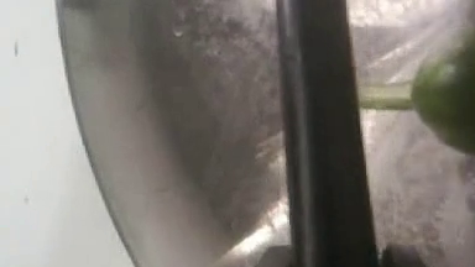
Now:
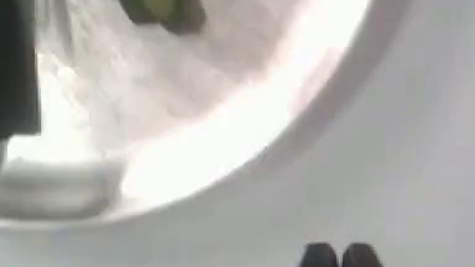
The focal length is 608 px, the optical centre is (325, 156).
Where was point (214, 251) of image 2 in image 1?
out of view
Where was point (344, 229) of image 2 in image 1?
out of view
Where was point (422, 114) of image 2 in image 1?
out of view
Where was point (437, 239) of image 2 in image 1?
out of view
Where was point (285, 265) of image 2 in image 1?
out of view
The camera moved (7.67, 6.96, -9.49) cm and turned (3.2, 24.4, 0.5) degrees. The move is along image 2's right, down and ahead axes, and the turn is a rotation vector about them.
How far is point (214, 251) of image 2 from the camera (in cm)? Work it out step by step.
Same point in image 1: out of view, so can't triangulate
Depth ~ 23.6 cm
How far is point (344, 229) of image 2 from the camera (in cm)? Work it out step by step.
Same point in image 1: out of view, so can't triangulate
Depth ~ 22.9 cm
